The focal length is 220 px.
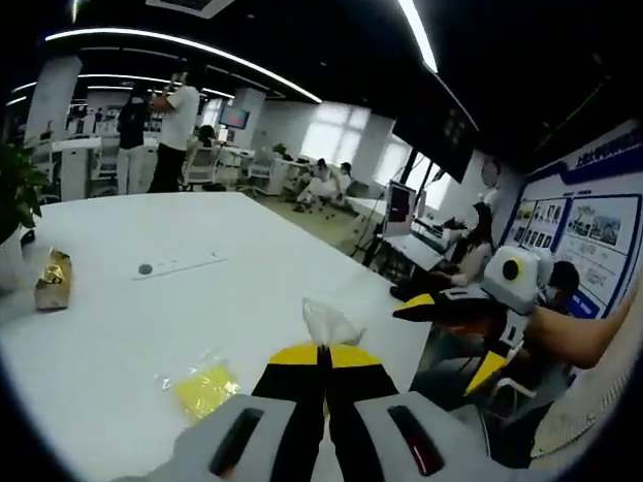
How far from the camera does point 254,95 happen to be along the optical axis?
5317 millimetres

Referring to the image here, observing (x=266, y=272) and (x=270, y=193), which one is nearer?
(x=266, y=272)

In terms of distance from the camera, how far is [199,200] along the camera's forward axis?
907 millimetres

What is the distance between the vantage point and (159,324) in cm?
30.4

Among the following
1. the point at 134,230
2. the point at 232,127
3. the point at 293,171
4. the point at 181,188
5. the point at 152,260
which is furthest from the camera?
the point at 293,171

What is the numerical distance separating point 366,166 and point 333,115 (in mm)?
1707

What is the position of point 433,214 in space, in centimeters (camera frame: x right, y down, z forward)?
(240.5, -57.2, 421.7)

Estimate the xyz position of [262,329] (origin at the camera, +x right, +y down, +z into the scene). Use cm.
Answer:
(-12.0, 18.0, 40.8)

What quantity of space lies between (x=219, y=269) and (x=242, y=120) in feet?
11.890

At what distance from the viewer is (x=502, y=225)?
3.253m

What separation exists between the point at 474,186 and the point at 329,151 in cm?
355.0

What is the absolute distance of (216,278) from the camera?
0.495 metres

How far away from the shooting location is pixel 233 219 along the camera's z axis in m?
0.850

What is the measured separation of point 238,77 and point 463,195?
245.00 inches

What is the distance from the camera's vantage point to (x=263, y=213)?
103.2 centimetres

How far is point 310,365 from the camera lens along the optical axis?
0.079m

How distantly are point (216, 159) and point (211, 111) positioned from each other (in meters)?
4.569

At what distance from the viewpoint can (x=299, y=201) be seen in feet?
13.018

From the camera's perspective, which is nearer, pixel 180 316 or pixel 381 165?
pixel 180 316

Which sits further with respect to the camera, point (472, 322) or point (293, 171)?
point (293, 171)

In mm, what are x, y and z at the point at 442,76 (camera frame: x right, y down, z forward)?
(1652, -2250, 2012)

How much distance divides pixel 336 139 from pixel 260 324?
5.404 meters

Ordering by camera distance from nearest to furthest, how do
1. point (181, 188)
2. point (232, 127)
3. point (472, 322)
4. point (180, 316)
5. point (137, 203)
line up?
point (472, 322)
point (180, 316)
point (137, 203)
point (181, 188)
point (232, 127)
